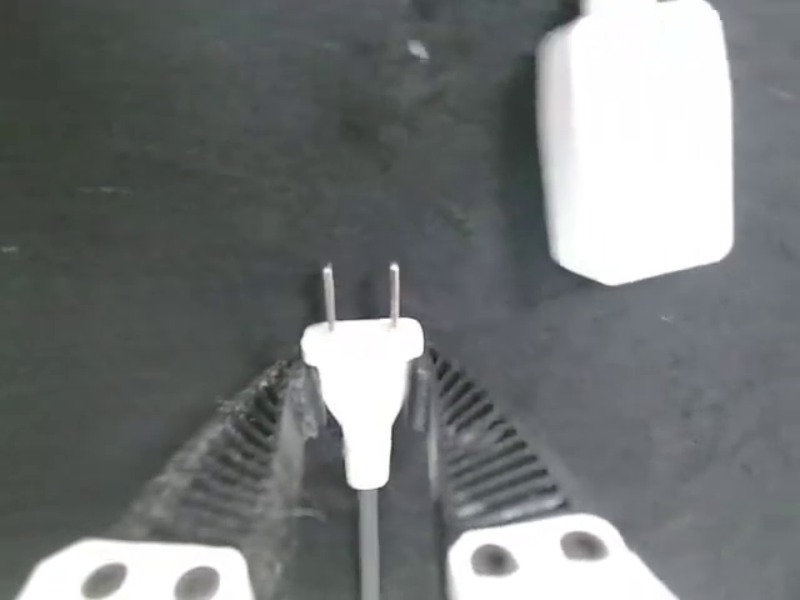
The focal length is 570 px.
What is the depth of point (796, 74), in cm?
12.8
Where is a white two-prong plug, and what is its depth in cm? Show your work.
Location: (363, 356)
Endpoints: (303, 356), (406, 384)
Size in pixels = √((406 - 303)² + (384 - 356)²) = 107 px
Real size ≈ 2.2 cm
Distance from the camera = focal length × real size / size in pixels = 570 × 2.2 / 107 = 11.7 cm
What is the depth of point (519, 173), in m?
0.122
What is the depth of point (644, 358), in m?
0.139
